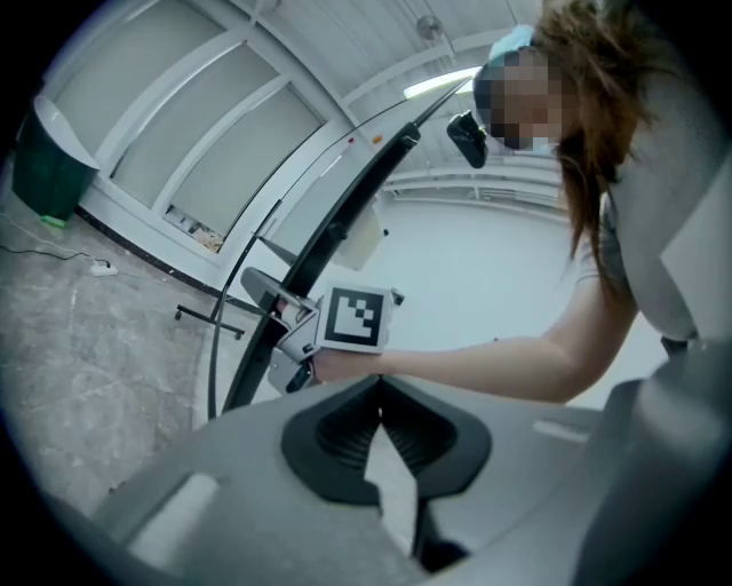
From where the picture was taken, the point at (237, 252) is about 1.5 m away.
Looking through the camera, the point at (236, 224) is about 1.5 m away.
The nearer to the camera, of the point at (248, 354) and the point at (245, 195), is the point at (248, 354).
Straight-line distance, the point at (249, 185) to the point at (245, 195): 0.1 m.
The camera depth at the point at (305, 177) is 1.7 m.
The point at (249, 185) has a depth from the camera of 1.4 m.
